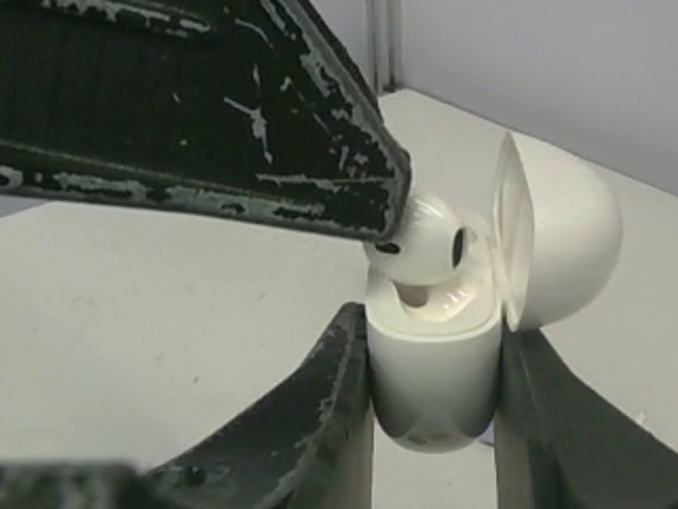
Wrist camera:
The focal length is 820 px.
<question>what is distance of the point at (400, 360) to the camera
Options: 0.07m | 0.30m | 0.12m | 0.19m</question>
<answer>0.12m</answer>
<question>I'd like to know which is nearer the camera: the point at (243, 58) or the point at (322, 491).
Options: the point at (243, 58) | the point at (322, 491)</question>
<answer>the point at (322, 491)</answer>
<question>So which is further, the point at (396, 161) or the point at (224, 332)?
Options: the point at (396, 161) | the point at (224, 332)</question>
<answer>the point at (224, 332)</answer>
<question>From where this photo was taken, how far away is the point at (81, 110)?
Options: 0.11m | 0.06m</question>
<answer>0.11m</answer>
